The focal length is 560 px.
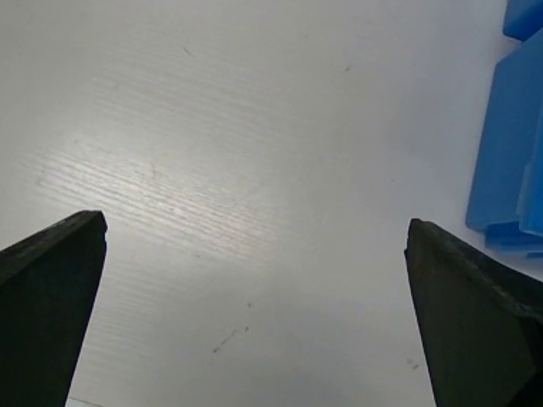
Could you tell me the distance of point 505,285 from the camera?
0.096 m

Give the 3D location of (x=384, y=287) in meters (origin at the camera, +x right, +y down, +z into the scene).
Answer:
(0.078, 0.057, 0.387)

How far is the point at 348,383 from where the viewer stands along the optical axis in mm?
379

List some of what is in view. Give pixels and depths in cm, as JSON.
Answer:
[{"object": "bin", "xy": [530, 105], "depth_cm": 32.7}]

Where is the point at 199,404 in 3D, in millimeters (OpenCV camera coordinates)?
(-47, 130, 370)

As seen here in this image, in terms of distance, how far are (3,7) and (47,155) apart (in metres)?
0.112

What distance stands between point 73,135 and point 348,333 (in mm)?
231

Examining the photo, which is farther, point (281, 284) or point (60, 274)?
point (281, 284)

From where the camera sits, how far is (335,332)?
1.251ft

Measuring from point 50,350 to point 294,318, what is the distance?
0.895 feet

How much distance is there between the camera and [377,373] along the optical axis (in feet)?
1.251

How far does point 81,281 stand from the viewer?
0.447 ft

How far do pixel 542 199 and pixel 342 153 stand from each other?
0.471 ft

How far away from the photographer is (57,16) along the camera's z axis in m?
0.386

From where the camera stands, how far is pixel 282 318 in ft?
1.245

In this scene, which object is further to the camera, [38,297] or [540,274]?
[540,274]

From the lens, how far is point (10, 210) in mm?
371

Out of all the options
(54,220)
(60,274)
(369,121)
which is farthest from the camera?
(369,121)
